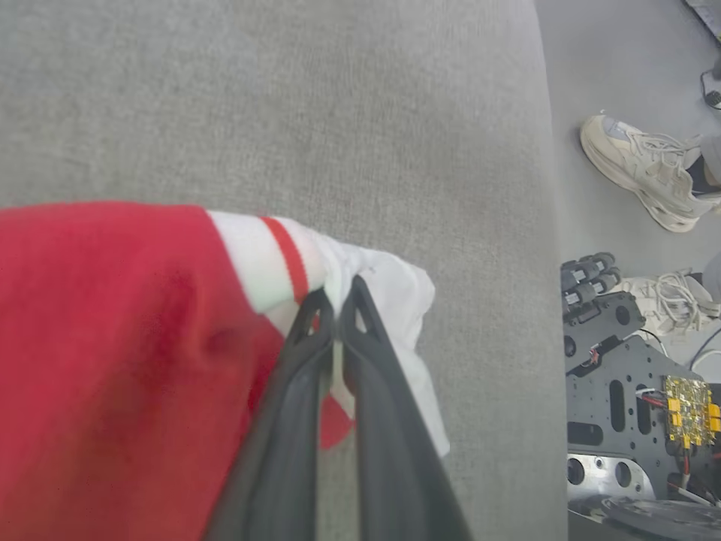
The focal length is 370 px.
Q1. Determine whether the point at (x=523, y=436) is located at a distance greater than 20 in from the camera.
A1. No.

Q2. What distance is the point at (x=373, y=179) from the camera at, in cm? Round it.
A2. 18 cm.

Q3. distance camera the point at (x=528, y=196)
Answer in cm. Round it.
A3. 23 cm.

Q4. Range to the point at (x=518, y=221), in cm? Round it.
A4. 22 cm.

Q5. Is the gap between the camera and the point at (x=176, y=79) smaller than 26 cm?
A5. Yes.

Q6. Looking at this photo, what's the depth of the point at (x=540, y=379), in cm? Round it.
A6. 20 cm.

